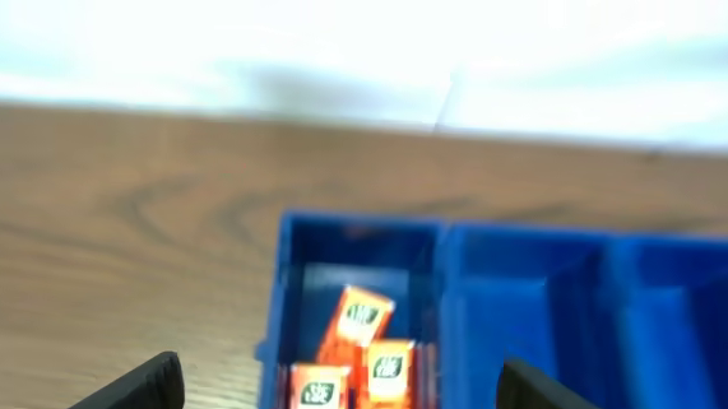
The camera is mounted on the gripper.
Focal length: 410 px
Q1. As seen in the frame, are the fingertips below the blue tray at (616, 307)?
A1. yes

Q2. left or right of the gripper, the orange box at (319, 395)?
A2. left

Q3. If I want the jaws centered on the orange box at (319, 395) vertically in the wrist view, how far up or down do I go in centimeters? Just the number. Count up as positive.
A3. -12.5

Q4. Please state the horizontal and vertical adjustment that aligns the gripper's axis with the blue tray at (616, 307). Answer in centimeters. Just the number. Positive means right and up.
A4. [15.1, -6.6]

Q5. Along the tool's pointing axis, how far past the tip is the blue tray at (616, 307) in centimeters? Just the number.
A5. 12.5

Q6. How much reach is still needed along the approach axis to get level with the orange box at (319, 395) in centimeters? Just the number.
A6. 10.6

